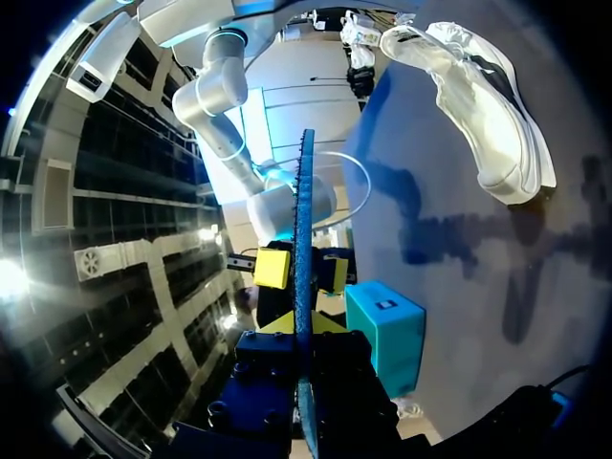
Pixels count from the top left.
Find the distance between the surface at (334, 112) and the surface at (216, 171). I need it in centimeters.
Roughly 152 cm in a straight line.
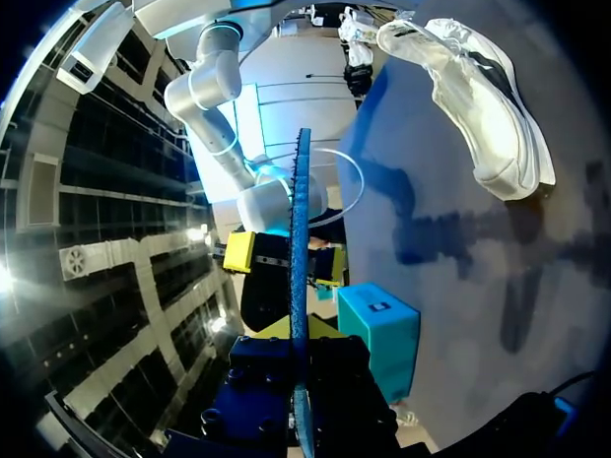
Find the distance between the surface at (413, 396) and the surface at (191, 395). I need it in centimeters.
Roughly 547 cm in a straight line.
